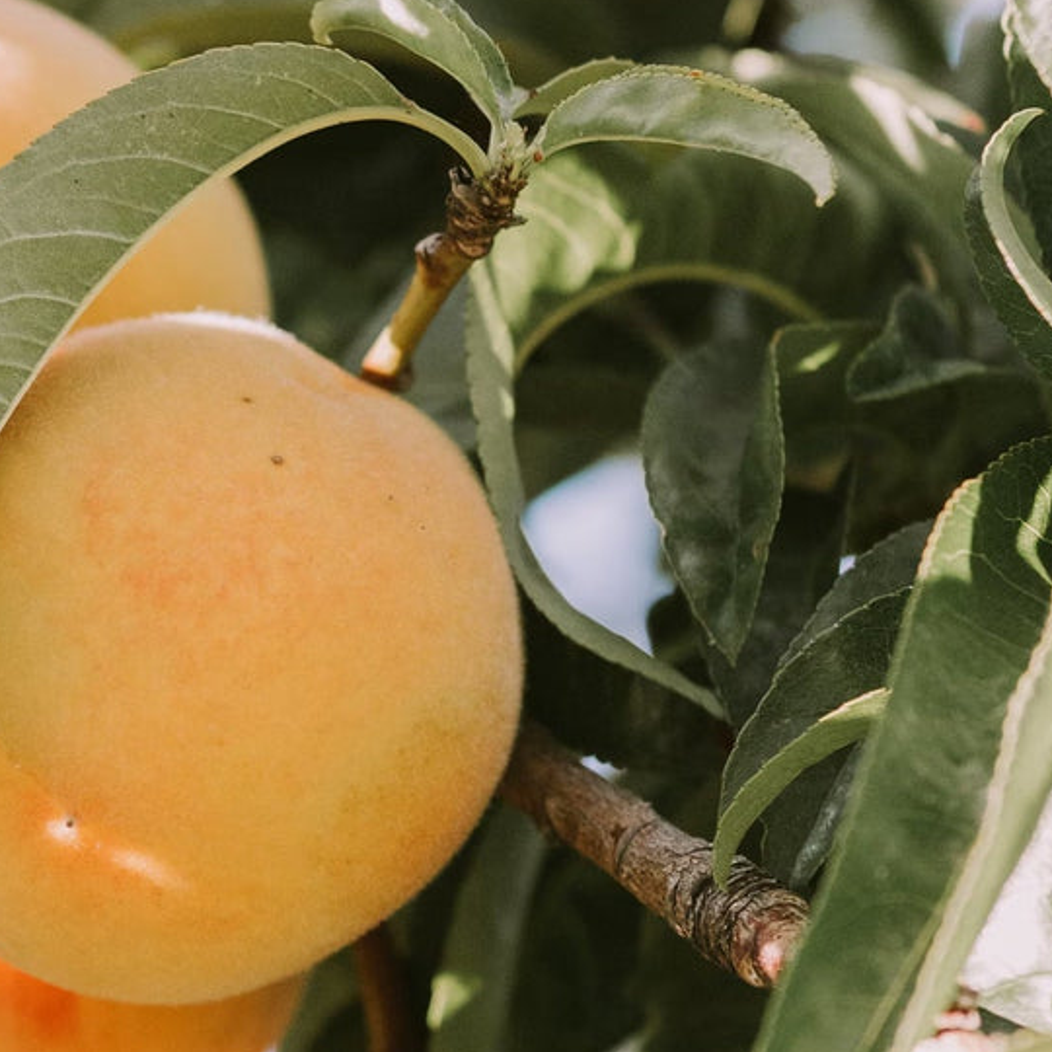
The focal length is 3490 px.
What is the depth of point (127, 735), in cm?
32.9
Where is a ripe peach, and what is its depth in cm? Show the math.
Position in the image: (191, 669)
Endpoints: (2, 951), (375, 390)
Span in pixels = sqrt((375 - 2)^2 + (951 - 390)^2) = 674 px
Real span: about 6.5 cm
Depth = focal length * real span / span in pixels = 3490 * 6.5 / 674 = 33.7 cm
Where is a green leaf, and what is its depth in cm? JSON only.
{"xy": [16, 320], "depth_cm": 32.9}
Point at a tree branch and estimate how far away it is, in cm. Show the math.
Position in the image: (655, 860)
Endpoints: (511, 756), (791, 959)
Span in pixels = sqrt((791 - 511)^2 + (959 - 756)^2) = 346 px
Real span: about 3.3 cm
Depth = focal length * real span / span in pixels = 3490 * 3.3 / 346 = 33.3 cm
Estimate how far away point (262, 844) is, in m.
0.334
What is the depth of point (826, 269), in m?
0.419
